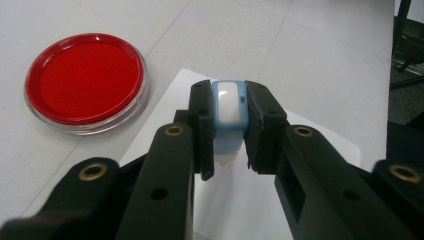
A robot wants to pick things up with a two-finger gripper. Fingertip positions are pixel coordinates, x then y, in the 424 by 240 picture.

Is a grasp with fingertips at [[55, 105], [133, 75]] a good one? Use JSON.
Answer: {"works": false, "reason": "too_narrow"}

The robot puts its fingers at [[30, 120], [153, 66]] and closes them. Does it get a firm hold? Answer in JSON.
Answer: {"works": true}

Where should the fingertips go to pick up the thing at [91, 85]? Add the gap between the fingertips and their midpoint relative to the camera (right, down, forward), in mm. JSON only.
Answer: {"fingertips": [[30, 118], [147, 58]], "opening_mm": 90, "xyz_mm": [-86, -25, 159]}

